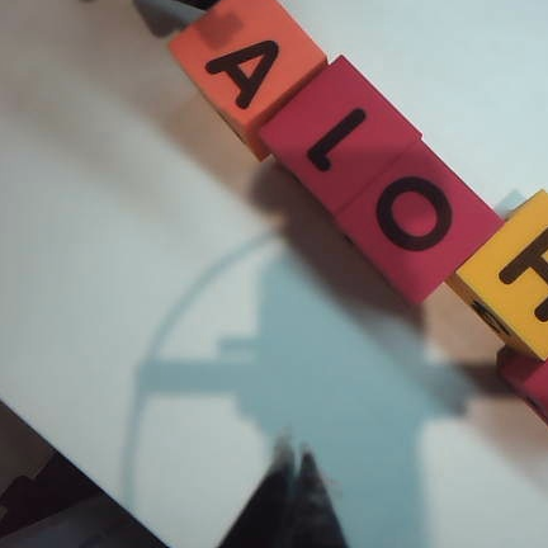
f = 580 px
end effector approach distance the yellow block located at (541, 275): 0.130 m
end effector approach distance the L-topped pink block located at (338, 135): 0.168 m
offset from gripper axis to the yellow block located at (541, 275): 0.083 m right / 0.051 m down
